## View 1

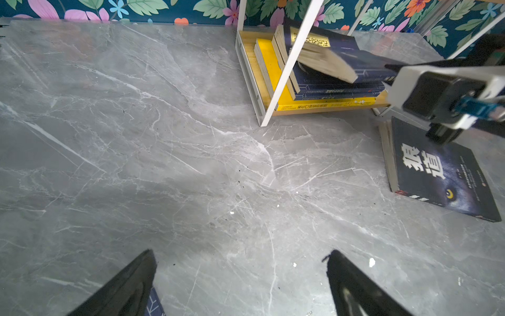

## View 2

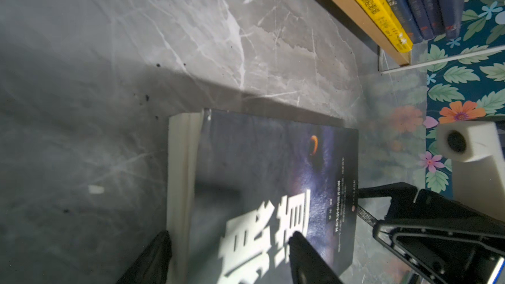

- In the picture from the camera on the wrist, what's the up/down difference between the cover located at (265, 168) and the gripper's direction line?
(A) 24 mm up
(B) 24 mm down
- A
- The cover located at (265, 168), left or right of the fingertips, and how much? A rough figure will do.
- 17 mm to the right
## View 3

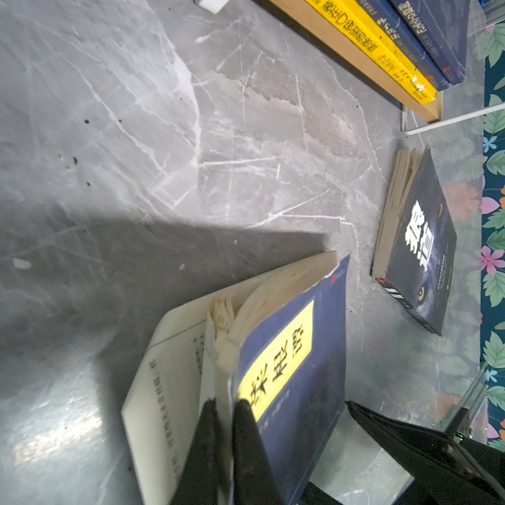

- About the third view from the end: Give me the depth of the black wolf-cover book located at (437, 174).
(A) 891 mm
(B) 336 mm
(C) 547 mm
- B
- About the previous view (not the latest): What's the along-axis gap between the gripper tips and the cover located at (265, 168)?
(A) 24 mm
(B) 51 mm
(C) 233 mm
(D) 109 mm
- A
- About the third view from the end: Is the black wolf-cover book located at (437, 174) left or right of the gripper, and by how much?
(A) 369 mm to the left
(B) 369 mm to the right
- B
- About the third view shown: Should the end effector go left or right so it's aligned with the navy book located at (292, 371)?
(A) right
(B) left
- A
